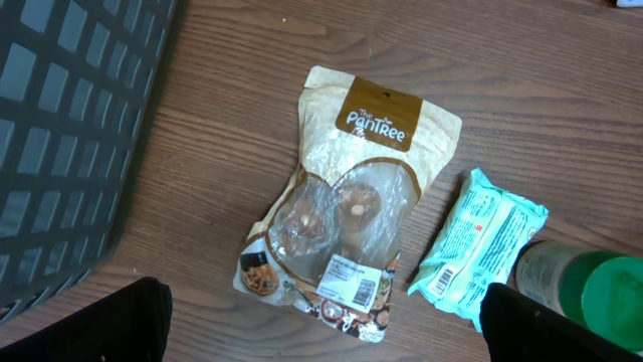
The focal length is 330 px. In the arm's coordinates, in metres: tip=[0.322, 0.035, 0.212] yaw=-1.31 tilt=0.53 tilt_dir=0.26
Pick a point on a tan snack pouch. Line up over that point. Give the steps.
Tan snack pouch: pixel (317, 262)
Going straight down, the gripper lands at: (322, 237)
Error right in the picture ≈ -0.004 m
Error up in the picture ≈ -0.022 m
Picture right, in the arm's axes = (cos(yaw), sin(yaw)) = (cos(-1.31), sin(-1.31)) = (0.258, -0.966)
Picture up, in the arm's axes = (-sin(yaw), cos(yaw)) = (0.966, 0.258)
Move = error right * picture right + error up * picture up = -0.004 * (0.258, -0.966) + (-0.022) * (0.966, 0.258) = (-0.022, -0.002) m
Target = tip + move = (0.322, 0.035) + (-0.022, -0.002) = (0.300, 0.033) m
Distance to move = sqrt((-0.022)^2 + (-0.002)^2) = 0.022 m
Lined up before the move (within 0.02 m)? 0.022 >= 0.02, so no
